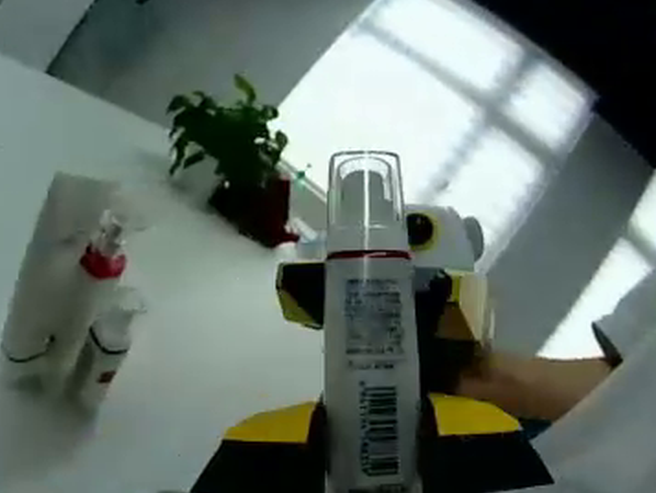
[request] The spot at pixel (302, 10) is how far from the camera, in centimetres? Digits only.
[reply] 247.2
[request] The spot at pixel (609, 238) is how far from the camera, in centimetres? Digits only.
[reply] 220.2
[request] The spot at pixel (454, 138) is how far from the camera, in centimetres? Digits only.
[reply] 240.0
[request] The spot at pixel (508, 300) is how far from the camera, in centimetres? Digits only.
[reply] 233.3
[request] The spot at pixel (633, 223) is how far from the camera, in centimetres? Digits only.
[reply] 216.1
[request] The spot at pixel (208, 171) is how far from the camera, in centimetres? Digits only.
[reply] 103.3
